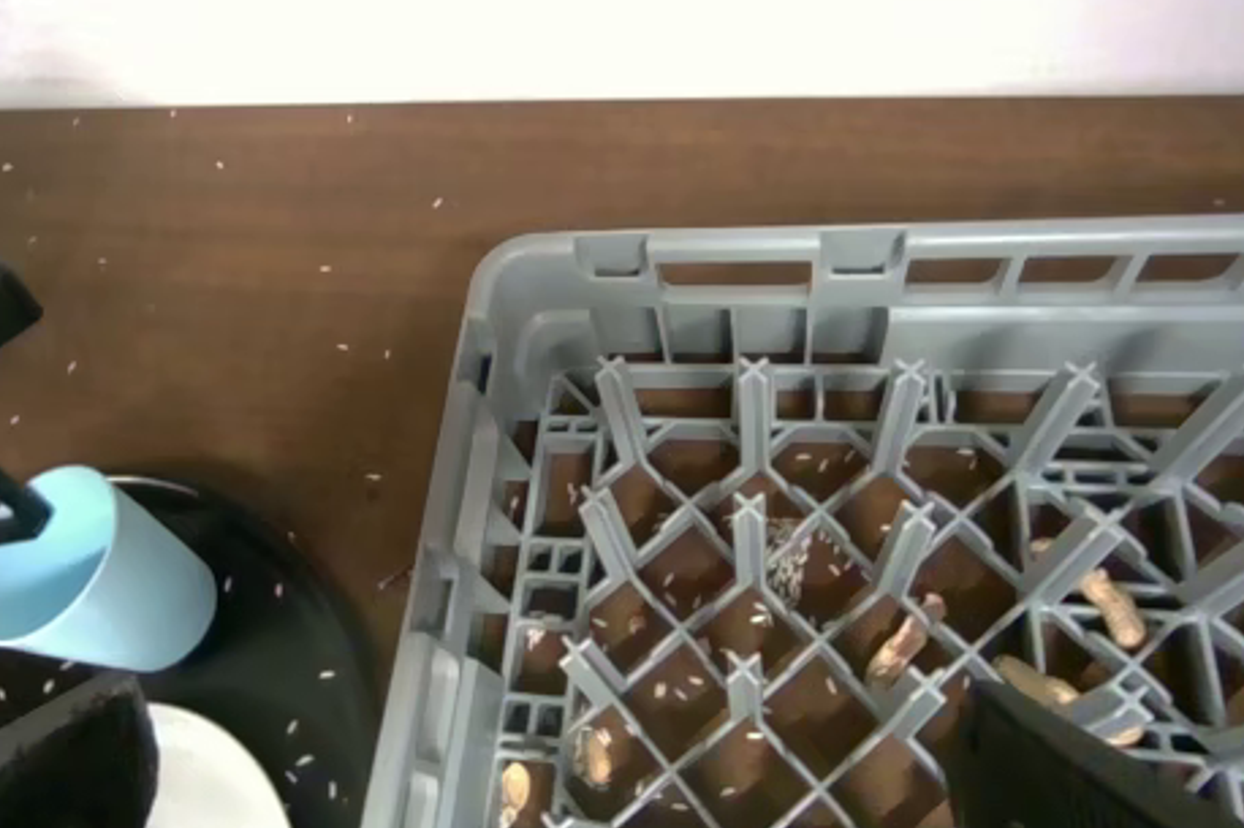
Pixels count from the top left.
### What distance is there between the light-blue cup at column 90, row 593 and the round black tray at column 278, row 682?
roughly 9.3 cm

### Hey, how wide's the light-blue cup?
roughly 8.3 cm

### At what distance from the camera does the round black tray appear?
roughly 39.7 cm

### What's the camera's distance to the light-blue cup?
roughly 34.8 cm

